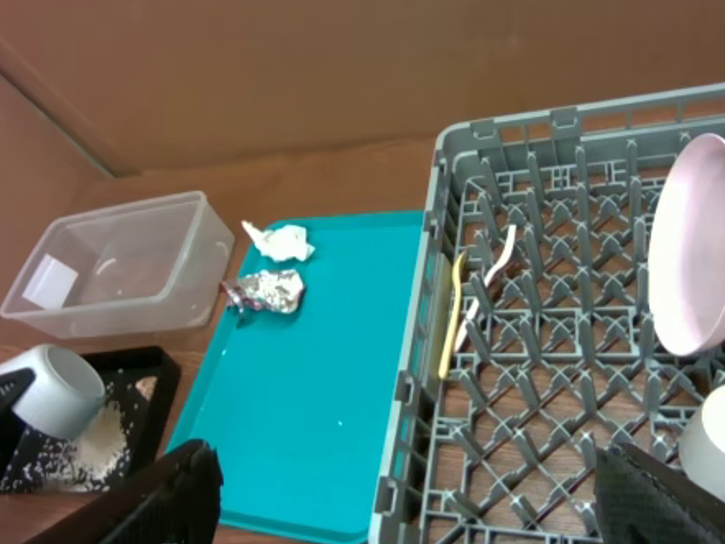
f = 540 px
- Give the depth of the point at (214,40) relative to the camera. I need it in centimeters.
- Around 78.2 cm
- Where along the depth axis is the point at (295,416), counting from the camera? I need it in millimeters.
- Around 628 mm
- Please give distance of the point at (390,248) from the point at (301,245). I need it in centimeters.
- Around 12.7 cm
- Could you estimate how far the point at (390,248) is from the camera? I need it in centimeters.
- Around 71.3 cm
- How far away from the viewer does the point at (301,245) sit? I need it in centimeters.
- Around 75.0 cm
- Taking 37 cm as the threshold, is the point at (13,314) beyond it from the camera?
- Yep
